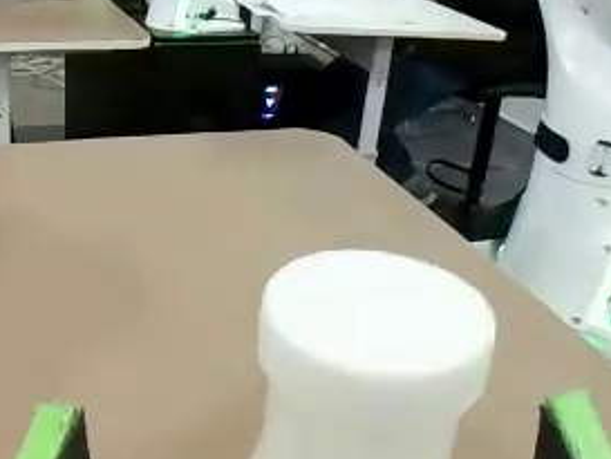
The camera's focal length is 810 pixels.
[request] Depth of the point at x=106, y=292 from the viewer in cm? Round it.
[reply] Approximately 48 cm.
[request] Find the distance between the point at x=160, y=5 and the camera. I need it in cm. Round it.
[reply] Approximately 166 cm.
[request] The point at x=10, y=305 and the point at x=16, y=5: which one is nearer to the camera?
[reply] The point at x=10, y=305.
